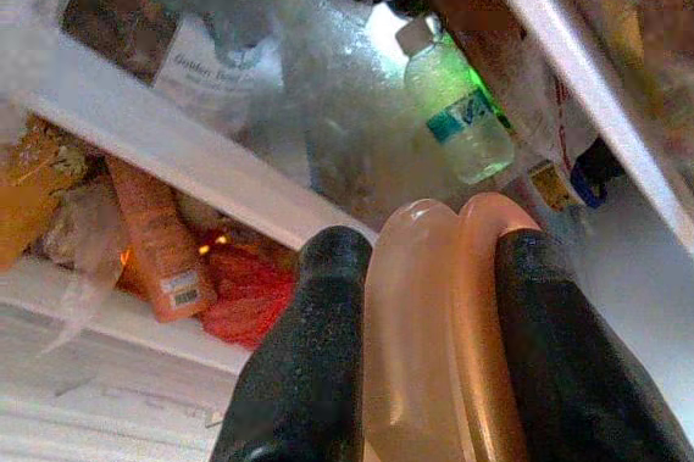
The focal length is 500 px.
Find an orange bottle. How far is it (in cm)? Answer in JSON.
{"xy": [177, 285], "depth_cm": 38.3}
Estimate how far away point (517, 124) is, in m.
0.44
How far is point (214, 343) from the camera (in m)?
0.42
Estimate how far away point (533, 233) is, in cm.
9.2
